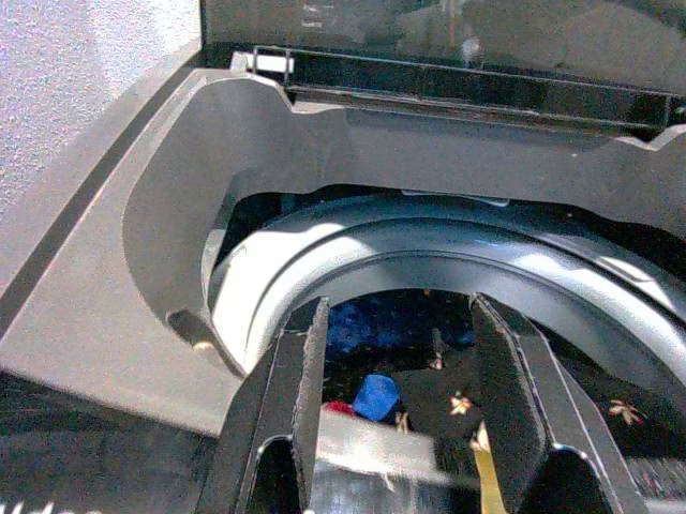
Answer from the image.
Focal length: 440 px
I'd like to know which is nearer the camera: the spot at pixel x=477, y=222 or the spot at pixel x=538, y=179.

Of the spot at pixel x=477, y=222 and the spot at pixel x=538, y=179, the camera is closer to the spot at pixel x=538, y=179.

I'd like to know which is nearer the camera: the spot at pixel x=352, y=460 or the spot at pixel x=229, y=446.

Of the spot at pixel x=352, y=460 and the spot at pixel x=229, y=446, the camera is closer to the spot at pixel x=229, y=446.

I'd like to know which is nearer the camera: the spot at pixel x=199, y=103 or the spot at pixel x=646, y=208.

Of the spot at pixel x=199, y=103 and the spot at pixel x=646, y=208, the camera is closer to the spot at pixel x=199, y=103.

